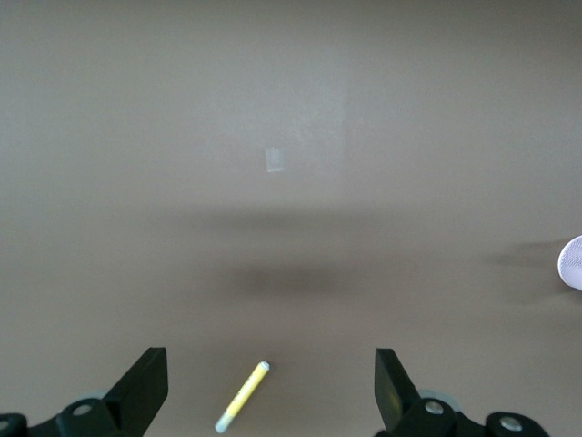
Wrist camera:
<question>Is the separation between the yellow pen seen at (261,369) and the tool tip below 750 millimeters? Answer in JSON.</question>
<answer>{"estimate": true}</answer>
